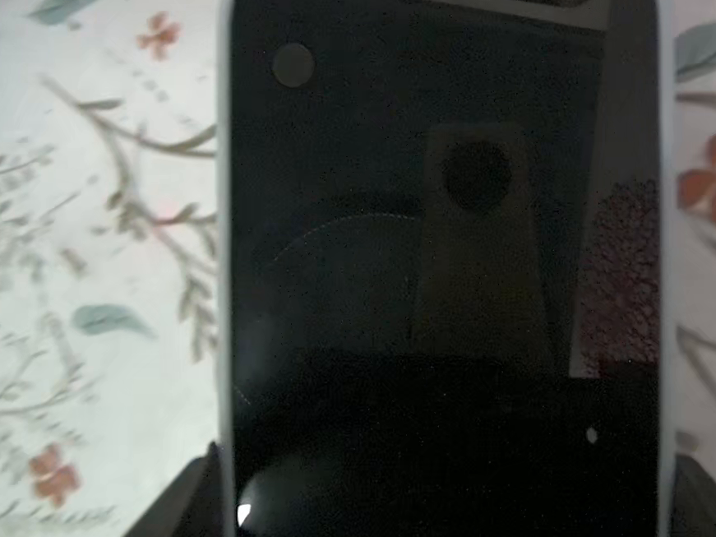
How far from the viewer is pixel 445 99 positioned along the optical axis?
89 millimetres

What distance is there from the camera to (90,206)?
0.14 metres

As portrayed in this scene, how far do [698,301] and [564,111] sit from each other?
41 millimetres

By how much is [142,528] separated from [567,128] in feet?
0.27

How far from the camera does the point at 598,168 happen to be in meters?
0.08

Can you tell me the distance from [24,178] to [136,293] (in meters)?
0.04

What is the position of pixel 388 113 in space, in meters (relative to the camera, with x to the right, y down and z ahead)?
(0.005, -0.025, 0.092)

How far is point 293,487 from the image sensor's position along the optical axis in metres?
0.10

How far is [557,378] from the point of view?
8.9cm

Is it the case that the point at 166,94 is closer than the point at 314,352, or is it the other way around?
the point at 314,352

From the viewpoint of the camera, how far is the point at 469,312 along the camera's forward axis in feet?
0.30

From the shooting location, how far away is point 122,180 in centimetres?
14.1

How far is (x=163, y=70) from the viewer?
0.438ft

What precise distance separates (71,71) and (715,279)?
152mm

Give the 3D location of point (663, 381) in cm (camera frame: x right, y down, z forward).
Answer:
(4.9, 1.7, 8.5)

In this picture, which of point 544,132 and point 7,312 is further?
point 7,312

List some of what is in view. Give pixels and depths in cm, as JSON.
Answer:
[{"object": "phone", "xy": [442, 224], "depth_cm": 9.1}]
